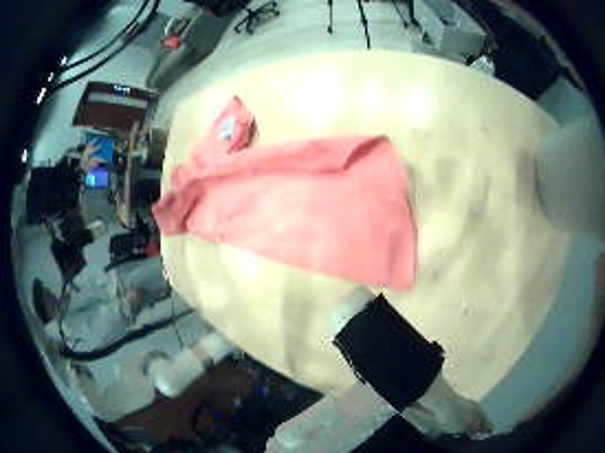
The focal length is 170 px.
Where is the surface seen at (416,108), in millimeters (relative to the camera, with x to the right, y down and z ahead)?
(166, -175, 177)

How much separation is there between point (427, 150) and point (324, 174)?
15.6 centimetres

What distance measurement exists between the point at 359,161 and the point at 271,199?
155 mm

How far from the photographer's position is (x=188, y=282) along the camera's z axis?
507 mm

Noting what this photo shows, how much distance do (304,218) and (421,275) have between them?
0.20 m

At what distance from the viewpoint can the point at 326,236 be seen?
0.830 feet

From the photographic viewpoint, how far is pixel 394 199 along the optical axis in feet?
0.64

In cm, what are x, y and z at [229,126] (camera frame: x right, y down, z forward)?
(-16.6, -22.3, 32.2)

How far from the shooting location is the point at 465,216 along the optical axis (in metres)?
0.17

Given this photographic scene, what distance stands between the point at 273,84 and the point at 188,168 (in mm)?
280

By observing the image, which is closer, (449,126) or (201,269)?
(449,126)

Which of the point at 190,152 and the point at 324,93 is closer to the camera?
the point at 324,93

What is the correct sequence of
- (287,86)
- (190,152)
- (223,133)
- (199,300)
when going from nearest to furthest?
(287,86), (223,133), (190,152), (199,300)

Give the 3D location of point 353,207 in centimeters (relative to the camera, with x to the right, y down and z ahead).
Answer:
(7.1, -2.7, 22.8)

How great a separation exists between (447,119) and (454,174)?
0.09 m

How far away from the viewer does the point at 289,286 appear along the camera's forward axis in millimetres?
309

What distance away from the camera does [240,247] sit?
1.074ft

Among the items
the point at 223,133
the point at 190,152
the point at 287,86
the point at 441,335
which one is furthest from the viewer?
the point at 190,152

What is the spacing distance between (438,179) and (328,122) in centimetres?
19.0

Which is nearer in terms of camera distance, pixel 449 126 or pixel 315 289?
pixel 449 126

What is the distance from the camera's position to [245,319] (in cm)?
38.6

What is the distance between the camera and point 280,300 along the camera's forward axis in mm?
323

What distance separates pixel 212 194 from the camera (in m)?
0.35
